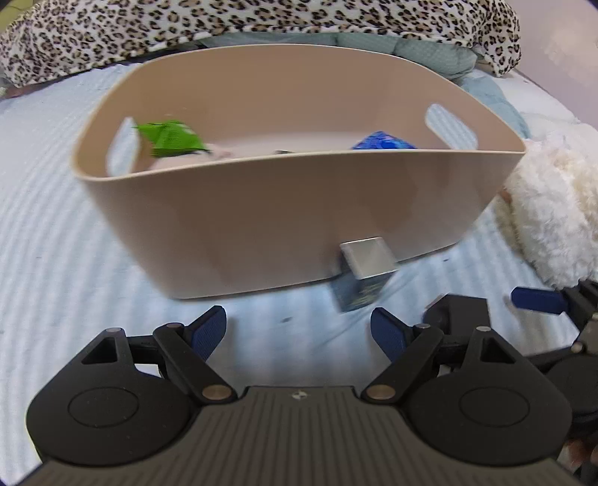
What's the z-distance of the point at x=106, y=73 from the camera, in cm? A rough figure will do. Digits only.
40
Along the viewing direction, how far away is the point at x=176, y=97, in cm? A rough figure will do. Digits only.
22
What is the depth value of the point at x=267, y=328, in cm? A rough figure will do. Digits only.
17
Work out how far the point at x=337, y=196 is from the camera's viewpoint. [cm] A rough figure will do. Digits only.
12
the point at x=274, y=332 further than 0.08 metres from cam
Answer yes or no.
yes
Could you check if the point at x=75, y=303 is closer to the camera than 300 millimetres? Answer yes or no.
yes
